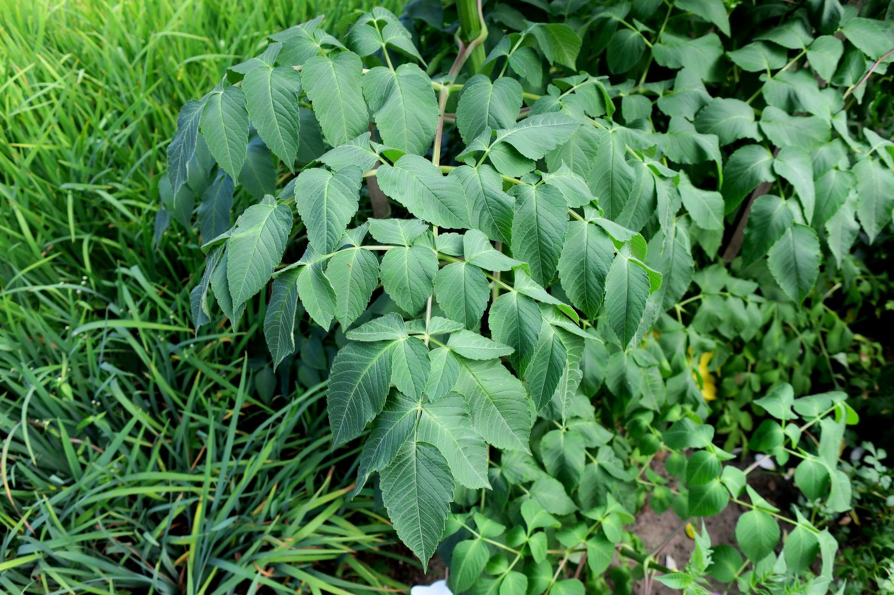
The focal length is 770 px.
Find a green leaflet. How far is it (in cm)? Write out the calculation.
Position in the image: (417, 496)
Opposite edges: (414, 439), (423, 567)
Size in the image = √((423 - 414)² + (567 - 439)²) = 128 px
True size ≈ 10.0 cm
Depth = focal length × true size / size in the image = 770 × 10.0 / 128 = 60.2 cm
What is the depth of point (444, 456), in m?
0.598
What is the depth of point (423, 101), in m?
0.730
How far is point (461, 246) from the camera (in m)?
0.670
